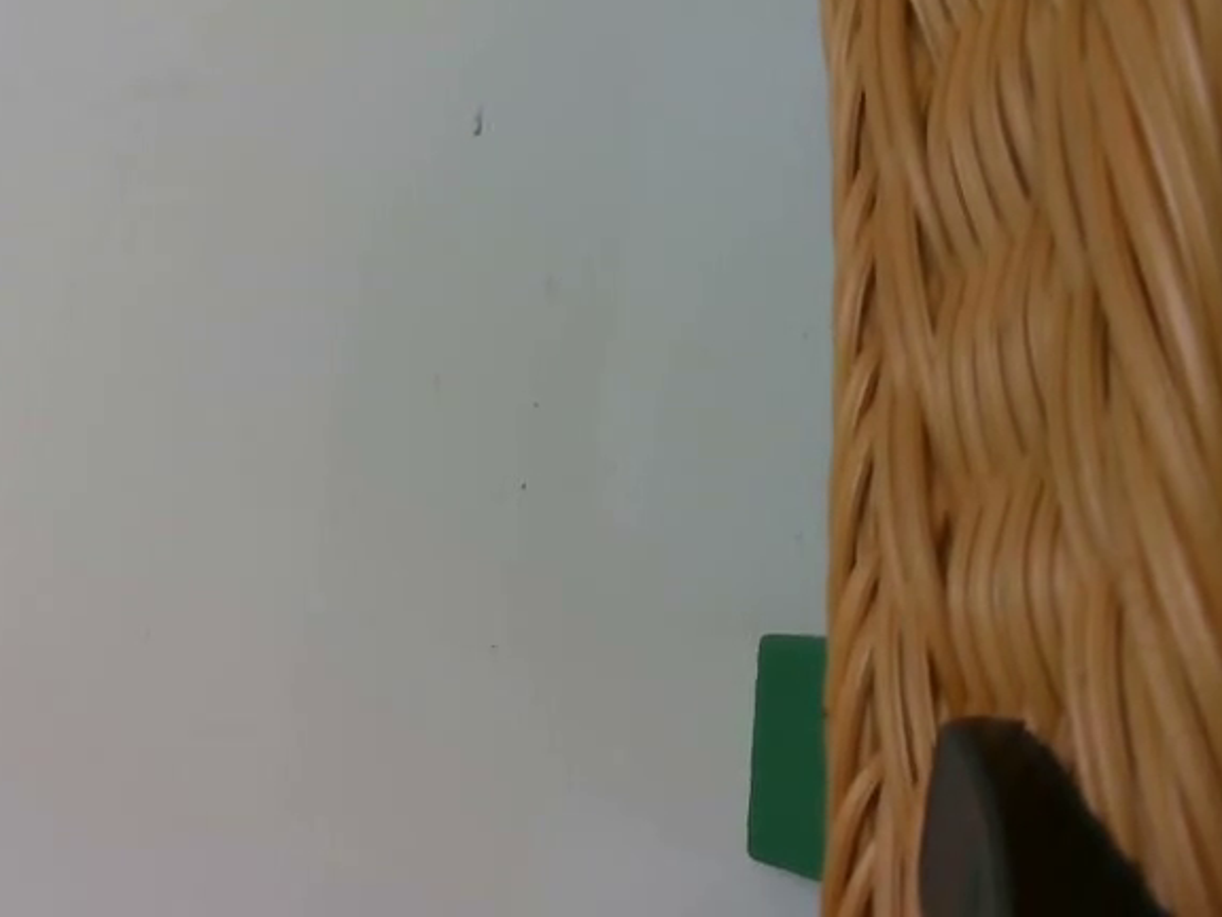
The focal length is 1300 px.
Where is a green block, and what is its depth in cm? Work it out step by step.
Location: (788, 809)
Edges: (784, 869), (796, 638)
Span in the image = √((796 − 784)² + (869 − 638)²) = 231 px
Actual span ≈ 4.7 cm
Distance from the camera = focal length × actual span / span in the image = 1300 × 4.7 / 231 = 26.5 cm
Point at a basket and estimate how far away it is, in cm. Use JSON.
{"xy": [989, 164], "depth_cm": 11.6}
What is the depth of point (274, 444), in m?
0.258
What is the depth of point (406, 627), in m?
0.266
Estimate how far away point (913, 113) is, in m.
0.120
